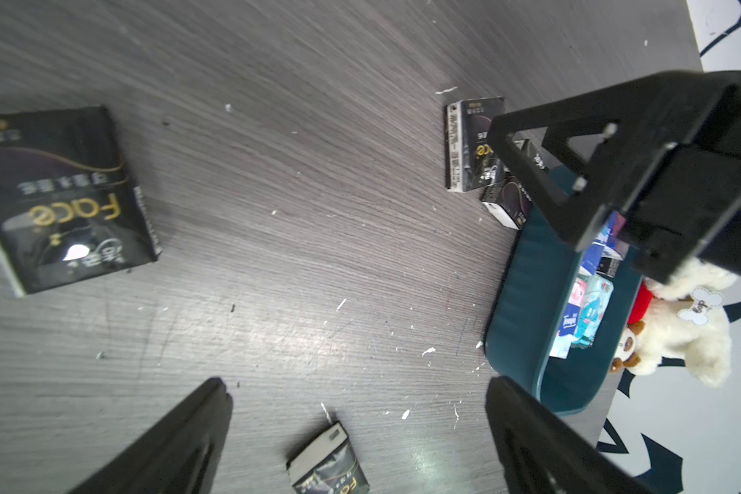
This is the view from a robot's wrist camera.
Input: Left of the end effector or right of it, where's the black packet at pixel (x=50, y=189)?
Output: left
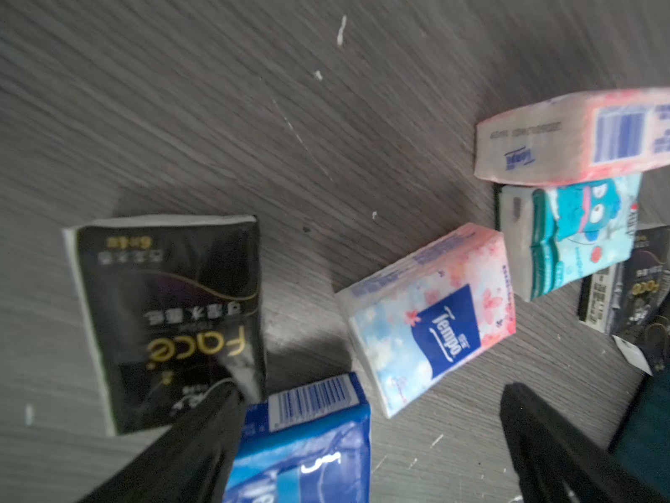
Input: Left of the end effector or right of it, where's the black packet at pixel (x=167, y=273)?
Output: left
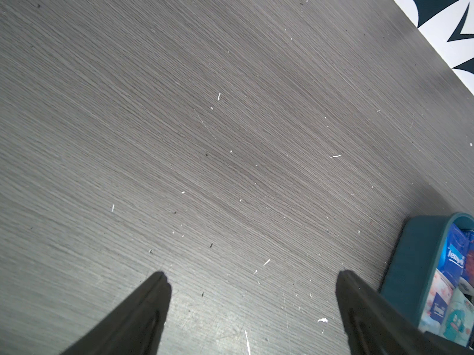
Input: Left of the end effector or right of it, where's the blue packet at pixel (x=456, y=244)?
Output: right
